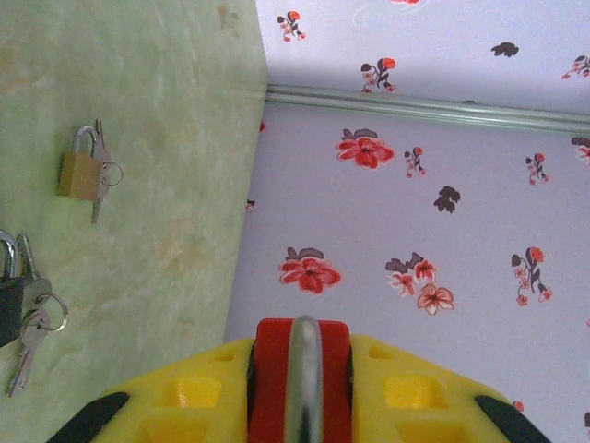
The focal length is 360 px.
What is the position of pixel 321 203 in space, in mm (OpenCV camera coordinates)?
(53, -35, 730)

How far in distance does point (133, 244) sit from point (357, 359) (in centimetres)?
24.8

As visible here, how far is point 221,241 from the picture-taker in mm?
539

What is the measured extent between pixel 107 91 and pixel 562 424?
83.7cm

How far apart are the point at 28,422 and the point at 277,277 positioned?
1.703 feet

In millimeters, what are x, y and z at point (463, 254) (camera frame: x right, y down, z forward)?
(326, 64, 699)

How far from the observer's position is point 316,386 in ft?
0.21

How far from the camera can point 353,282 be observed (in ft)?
2.28

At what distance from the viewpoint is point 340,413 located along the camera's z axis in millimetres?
75

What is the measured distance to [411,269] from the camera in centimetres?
69.7

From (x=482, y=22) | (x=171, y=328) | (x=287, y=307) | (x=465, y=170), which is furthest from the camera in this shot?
(x=465, y=170)

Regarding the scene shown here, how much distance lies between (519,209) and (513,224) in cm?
3.6

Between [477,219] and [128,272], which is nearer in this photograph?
[128,272]

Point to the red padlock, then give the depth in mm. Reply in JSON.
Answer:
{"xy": [272, 374], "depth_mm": 80}

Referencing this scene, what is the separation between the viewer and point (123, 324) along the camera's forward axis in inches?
11.11

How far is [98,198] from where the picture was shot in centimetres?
22.9

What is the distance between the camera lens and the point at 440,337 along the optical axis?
669mm

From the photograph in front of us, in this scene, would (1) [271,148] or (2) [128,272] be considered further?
(1) [271,148]
